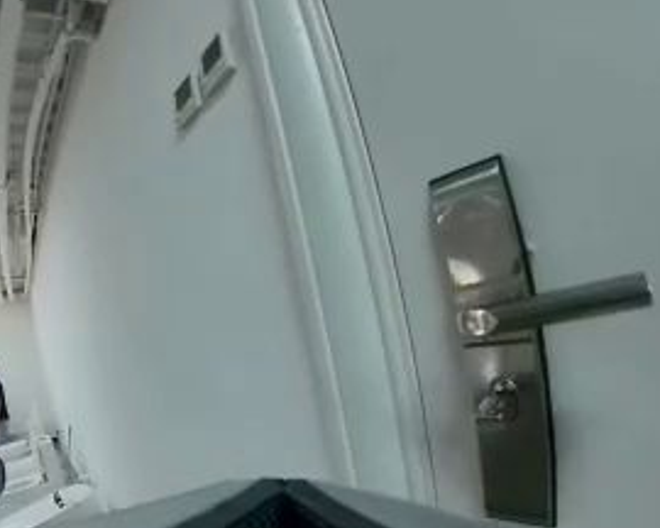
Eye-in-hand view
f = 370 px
Need depth of the surface at column 96, row 463 from the camera. (in m) Tell me briefly.
Answer: Depth: 1.805 meters.
Need depth of the surface at column 380, row 25 from the camera. (in m) Tell me briefly.
Answer: Depth: 0.362 meters.
Need depth of the surface at column 221, row 245 from the camera. (in m) Tell me briefly.
Answer: Depth: 0.584 meters.
Need depth of the surface at column 111, row 201 from the camera. (in m) Tell me briefly.
Answer: Depth: 1.006 meters.
Need depth of the surface at column 407, row 94 from the camera. (in m) Tell me briefly.
Answer: Depth: 0.351 meters.
Need depth of the surface at column 446, row 360 from the camera. (in m) Tell me briefly.
Answer: Depth: 0.338 meters.
What's the distance from my viewpoint to the surface at column 539, row 328 in m? Tell me briefly.
Answer: Depth: 0.278 meters.
